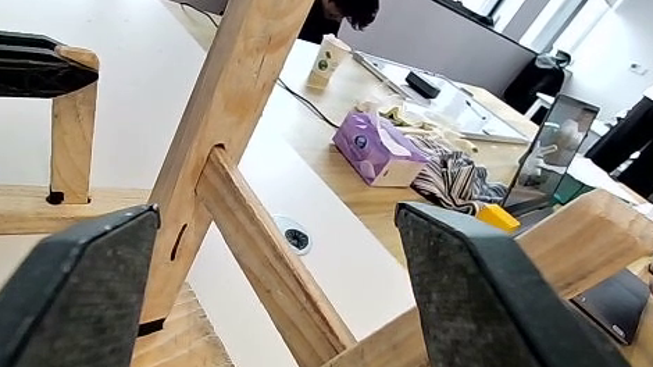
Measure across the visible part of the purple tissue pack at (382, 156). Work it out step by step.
Physical size: about 14.4 cm
Opposite edges: (343, 122), (411, 181)
Apparent size = sqrt((411 - 343)^2 + (181 - 122)^2) = 90 px
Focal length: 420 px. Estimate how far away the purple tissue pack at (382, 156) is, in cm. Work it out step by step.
Distance from the camera = focal length * physical size / apparent size = 420 * 14.4 / 90 = 67.2 cm
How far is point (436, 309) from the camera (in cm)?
8.1
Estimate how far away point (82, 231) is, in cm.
7.7
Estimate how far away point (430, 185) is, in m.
0.69
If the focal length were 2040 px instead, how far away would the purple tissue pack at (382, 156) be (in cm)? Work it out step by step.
Distance from the camera = focal length * physical size / apparent size = 2040 * 14.4 / 90 = 326.4 cm
